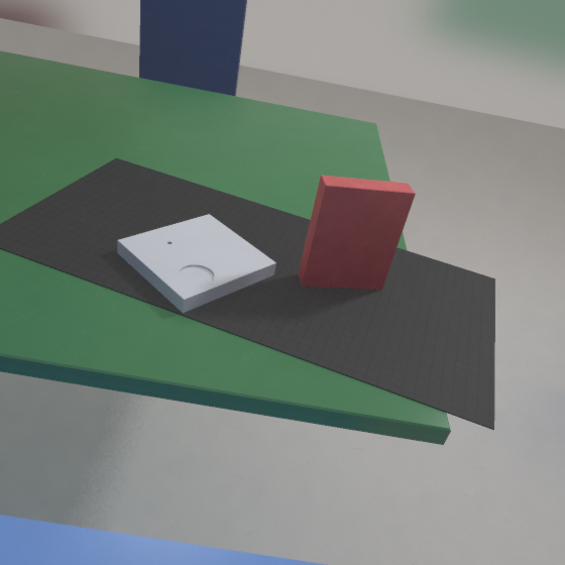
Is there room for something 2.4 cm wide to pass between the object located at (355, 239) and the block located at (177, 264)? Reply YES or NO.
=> YES
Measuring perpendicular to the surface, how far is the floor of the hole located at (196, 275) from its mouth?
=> 0.4 cm
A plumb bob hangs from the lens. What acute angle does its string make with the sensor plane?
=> 35°
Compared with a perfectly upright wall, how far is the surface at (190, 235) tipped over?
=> 90°
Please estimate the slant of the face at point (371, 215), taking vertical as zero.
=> 0°
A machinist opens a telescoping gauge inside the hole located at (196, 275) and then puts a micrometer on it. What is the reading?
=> 4.7 cm
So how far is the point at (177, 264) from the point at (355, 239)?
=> 24.1 cm
